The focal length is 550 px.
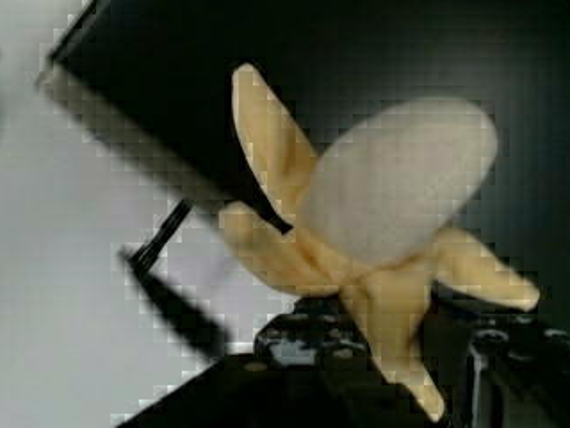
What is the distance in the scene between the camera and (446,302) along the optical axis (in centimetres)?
15.3

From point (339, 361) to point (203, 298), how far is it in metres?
0.37

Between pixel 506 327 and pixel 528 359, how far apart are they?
1.7 cm

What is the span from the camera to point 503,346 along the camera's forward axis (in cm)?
12.3

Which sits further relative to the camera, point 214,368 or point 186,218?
point 186,218

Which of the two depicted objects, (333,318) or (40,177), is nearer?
(333,318)

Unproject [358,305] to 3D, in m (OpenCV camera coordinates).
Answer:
(0.024, 0.029, 0.176)

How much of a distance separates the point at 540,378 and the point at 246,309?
0.37 meters

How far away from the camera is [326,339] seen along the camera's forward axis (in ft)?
0.40

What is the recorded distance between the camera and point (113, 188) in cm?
47.6

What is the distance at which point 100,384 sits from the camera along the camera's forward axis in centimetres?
47.5

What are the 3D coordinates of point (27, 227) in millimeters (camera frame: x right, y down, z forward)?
(-227, 12, 481)

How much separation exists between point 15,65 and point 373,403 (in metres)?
0.50

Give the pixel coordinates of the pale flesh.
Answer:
(399,182)

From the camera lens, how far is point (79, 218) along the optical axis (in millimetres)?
478

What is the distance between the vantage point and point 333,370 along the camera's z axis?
4.19 inches

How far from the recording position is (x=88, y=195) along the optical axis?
47.8 centimetres

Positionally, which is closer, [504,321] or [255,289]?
[504,321]
